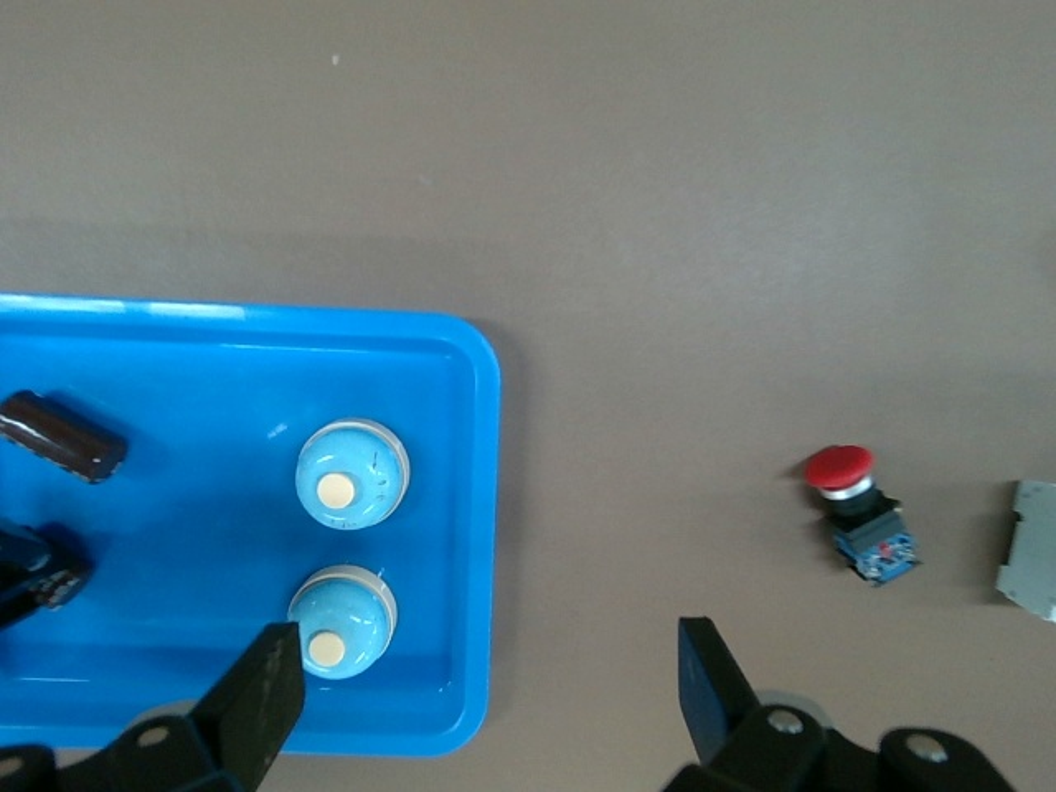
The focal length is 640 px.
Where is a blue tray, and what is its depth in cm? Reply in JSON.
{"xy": [203, 543], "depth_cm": 38.7}
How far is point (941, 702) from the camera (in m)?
0.416
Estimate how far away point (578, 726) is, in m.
0.412
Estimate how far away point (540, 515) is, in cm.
39.1
